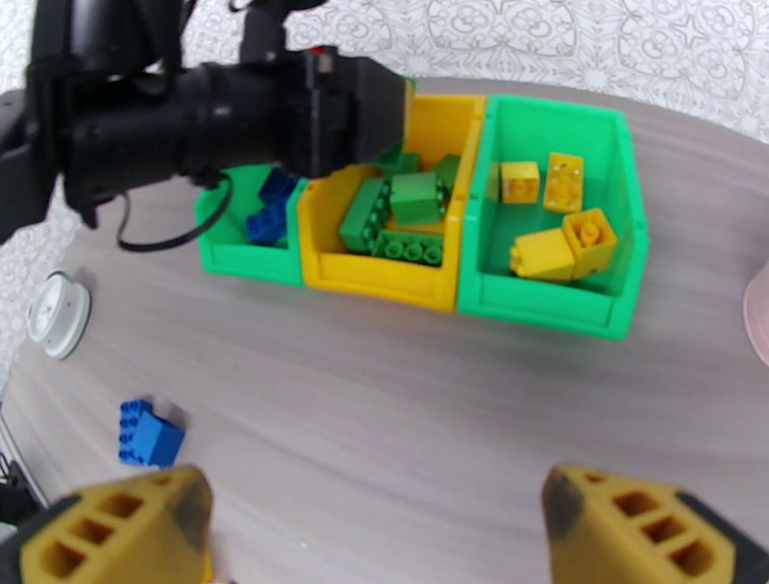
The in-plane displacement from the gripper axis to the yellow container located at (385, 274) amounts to 2 millimeters to the right and 32 millimeters down.
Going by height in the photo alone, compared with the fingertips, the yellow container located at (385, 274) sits higher.
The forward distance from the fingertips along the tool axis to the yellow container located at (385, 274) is 201 millimeters.
